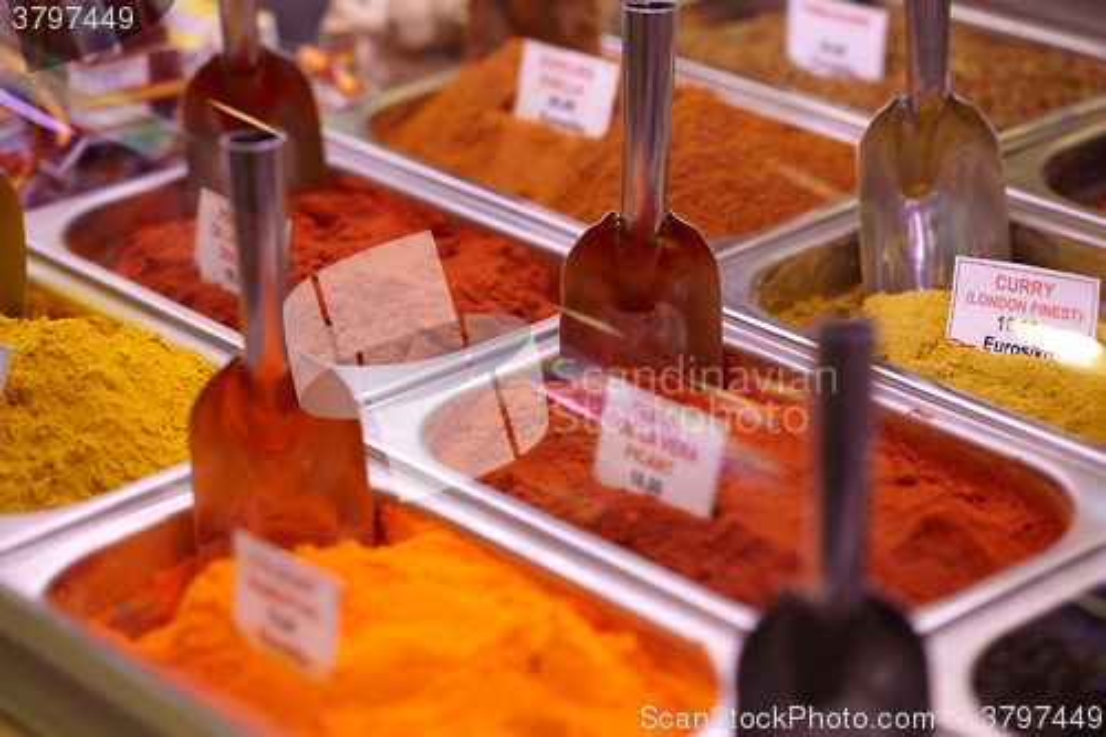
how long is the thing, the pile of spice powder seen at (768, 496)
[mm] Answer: 265
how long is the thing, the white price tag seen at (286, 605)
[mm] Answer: 63
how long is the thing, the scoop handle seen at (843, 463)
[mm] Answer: 91
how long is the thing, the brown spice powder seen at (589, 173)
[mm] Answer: 315
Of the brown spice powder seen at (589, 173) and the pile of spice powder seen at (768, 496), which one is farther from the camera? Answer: brown spice powder
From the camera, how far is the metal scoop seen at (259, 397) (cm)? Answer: 74.5
